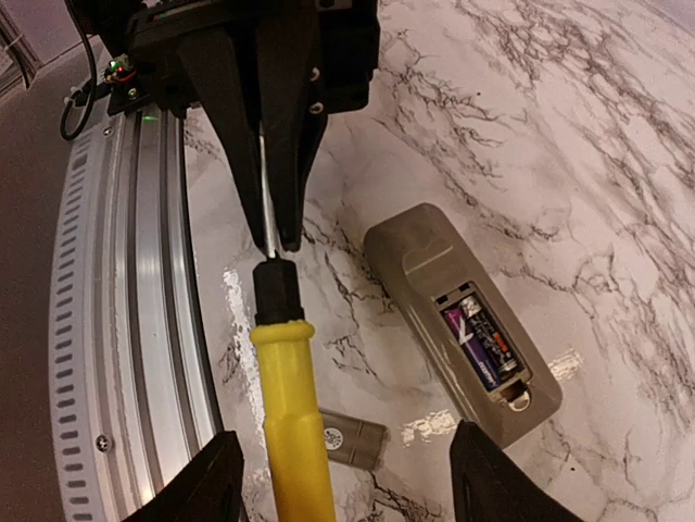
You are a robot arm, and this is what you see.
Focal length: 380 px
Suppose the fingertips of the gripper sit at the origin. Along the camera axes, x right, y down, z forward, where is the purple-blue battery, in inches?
2.1, -0.9, 2.9

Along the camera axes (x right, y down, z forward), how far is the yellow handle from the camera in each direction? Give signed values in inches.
-0.4, 2.0, 3.5

